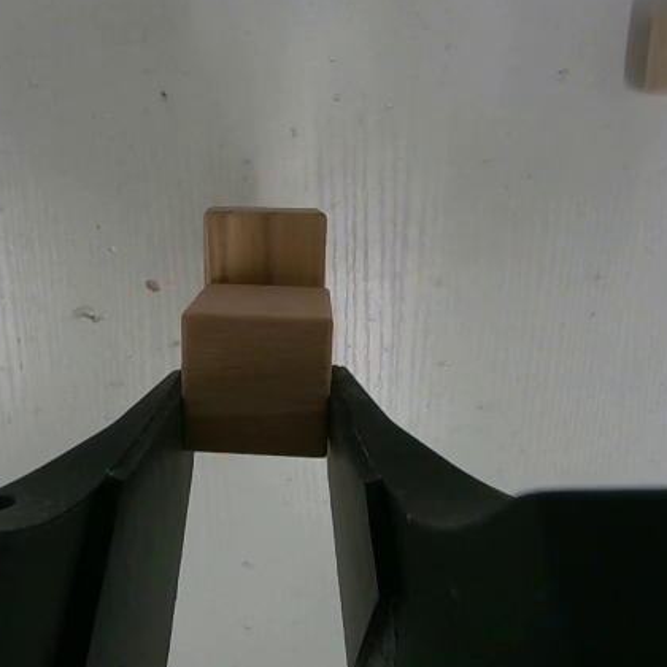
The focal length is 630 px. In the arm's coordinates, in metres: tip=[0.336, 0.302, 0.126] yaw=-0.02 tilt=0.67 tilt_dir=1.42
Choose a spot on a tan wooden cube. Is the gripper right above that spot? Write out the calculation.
Tan wooden cube: pixel (256, 367)
Where the gripper would land: (260, 382)
Gap right in the picture ≈ -0.002 m
Gap up in the picture ≈ 0.010 m
Picture right, in the arm's axes = (cos(yaw), sin(yaw)) = (cos(-0.02), sin(-0.02)) = (1.000, -0.020)
Picture up, in the arm's axes = (-sin(yaw), cos(yaw)) = (0.020, 1.000)
Move = gap right × picture right + gap up × picture up = -0.002 × (1.000, -0.020) + 0.010 × (0.020, 1.000) = (-0.002, 0.010) m
Goal = tip + move = (0.336, 0.302) + (-0.002, 0.010) = (0.334, 0.312) m
Distance to move = √((-0.002)² + 0.010²) = 0.010 m
Lined up (within 0.02 m)? 0.010 < 0.02, so yes
